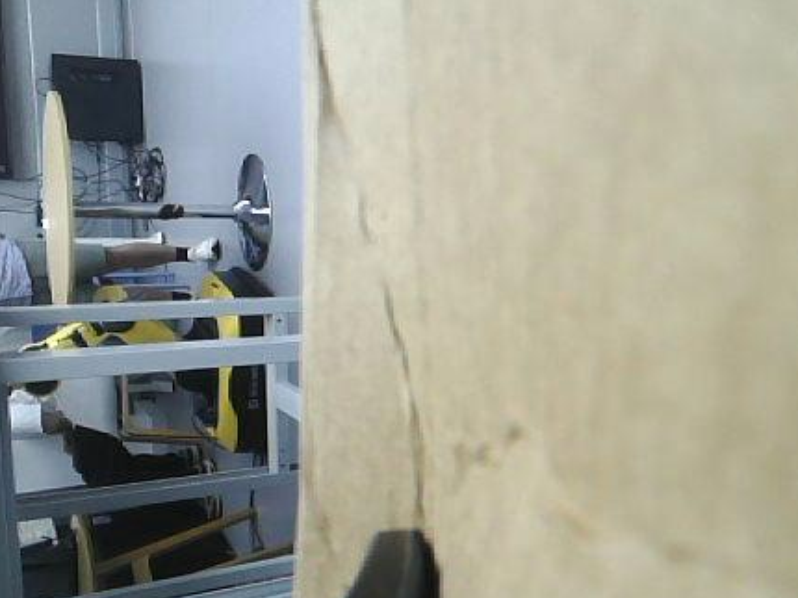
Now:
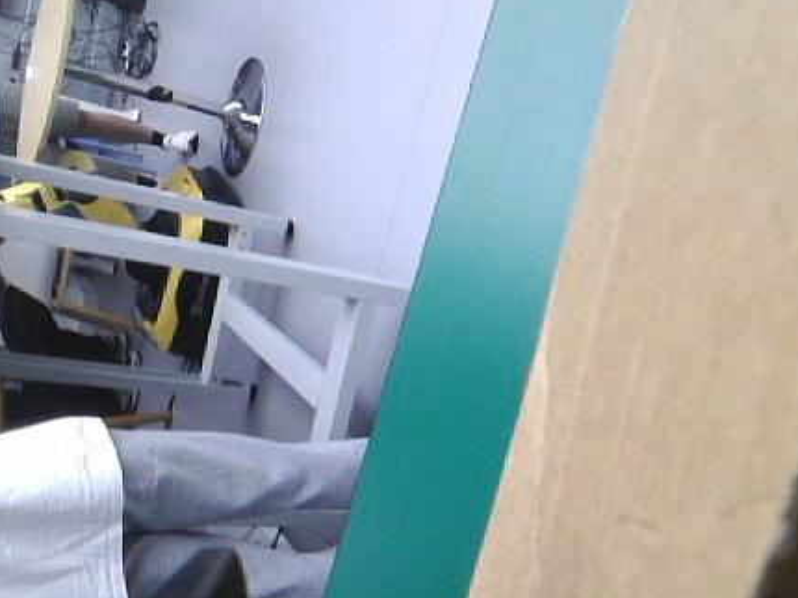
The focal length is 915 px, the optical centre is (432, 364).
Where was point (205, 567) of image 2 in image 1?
on the gripper
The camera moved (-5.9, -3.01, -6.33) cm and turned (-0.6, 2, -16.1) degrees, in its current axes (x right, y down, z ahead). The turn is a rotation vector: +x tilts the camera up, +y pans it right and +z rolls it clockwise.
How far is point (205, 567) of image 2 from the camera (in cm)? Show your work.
Match in image 1: it moves with the camera, so can't triangulate
Depth by eye ≈ 10.9 cm
